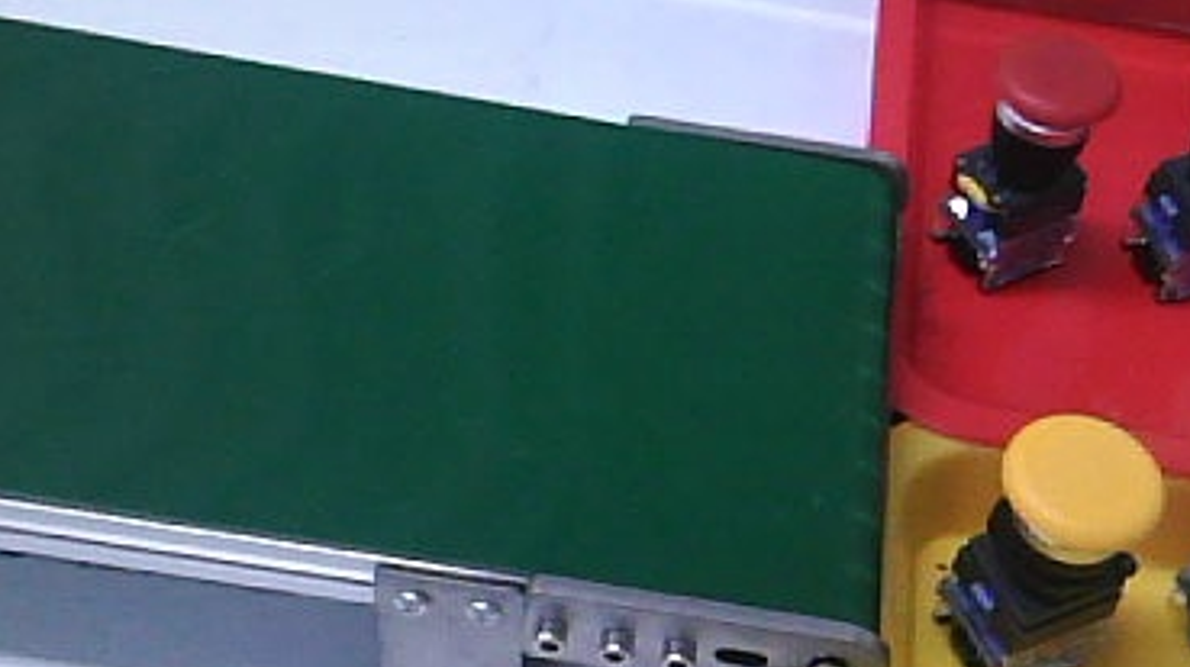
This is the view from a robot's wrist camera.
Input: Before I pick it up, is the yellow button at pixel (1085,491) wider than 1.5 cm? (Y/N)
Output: Y
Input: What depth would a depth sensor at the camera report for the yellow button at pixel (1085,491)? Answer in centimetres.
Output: Approximately 36.1 cm
